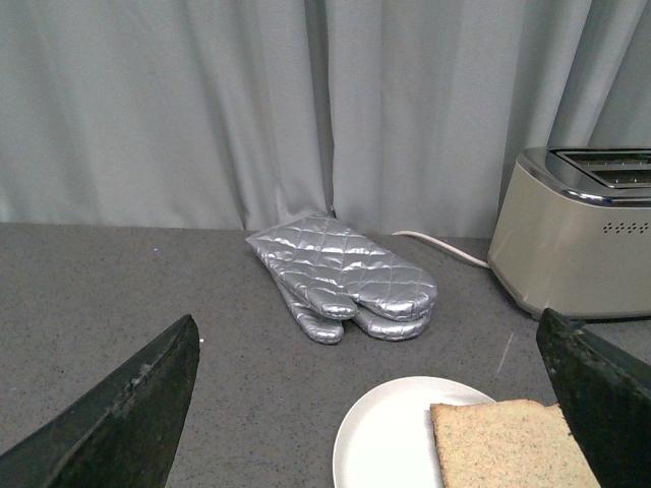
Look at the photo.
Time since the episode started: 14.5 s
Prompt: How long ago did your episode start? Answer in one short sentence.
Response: The episode started 14.5 seconds ago.

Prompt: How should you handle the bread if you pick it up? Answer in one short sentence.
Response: Grip it gently by its edges so it doesn't get squashed or torn.

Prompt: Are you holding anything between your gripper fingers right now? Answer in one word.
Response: No

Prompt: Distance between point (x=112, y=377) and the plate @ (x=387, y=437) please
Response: Around 35.1 centimetres, point to point.

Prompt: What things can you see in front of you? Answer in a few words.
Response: Toaster, silver oven mitts, bread, white plate, curtain.

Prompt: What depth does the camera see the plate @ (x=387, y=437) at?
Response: 37.6 centimetres from the camera.

